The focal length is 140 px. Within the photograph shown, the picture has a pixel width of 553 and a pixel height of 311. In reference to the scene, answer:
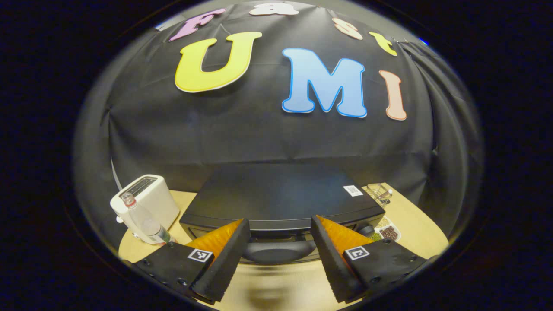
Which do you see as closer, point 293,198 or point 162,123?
point 293,198

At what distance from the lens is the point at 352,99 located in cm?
41.6

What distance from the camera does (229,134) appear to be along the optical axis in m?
0.43

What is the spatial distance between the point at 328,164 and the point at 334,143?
95mm

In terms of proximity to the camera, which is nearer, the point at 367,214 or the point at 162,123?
the point at 367,214

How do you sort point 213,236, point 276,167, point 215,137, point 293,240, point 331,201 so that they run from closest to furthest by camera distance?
point 213,236, point 293,240, point 331,201, point 276,167, point 215,137

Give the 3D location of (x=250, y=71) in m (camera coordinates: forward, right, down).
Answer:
(0.364, -0.087, -0.323)

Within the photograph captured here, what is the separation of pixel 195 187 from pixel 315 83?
2.168 feet

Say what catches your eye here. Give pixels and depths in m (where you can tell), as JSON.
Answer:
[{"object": "white toaster", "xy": [144, 203]}, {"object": "clear bottle", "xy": [142, 220]}, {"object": "black electric oven", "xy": [281, 194], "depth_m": 0.237}]

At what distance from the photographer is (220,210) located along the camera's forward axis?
189mm

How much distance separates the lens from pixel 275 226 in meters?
0.16

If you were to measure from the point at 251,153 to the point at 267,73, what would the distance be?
32.1 centimetres

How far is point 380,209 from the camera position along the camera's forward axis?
17.4 cm

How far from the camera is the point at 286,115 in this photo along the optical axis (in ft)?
1.41

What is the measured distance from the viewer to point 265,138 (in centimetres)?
45.2

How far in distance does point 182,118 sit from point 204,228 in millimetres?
431

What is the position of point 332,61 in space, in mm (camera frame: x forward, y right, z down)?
(367, 210, -414)

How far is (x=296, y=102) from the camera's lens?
0.41 meters
